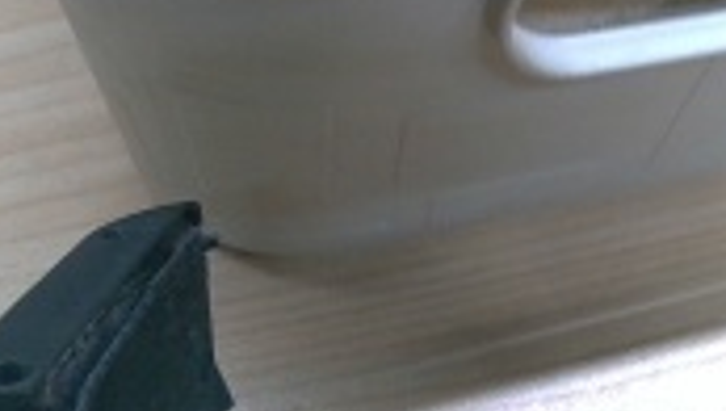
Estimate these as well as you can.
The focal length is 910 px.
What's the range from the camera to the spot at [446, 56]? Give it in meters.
~0.108 meters.
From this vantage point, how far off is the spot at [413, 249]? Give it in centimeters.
~15.7 centimeters.
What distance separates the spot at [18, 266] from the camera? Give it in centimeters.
~15.2 centimeters.
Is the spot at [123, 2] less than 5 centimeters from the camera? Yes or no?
No.
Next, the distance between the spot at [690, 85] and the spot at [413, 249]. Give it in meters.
~0.055 meters.
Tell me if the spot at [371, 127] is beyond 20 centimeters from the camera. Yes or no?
No.
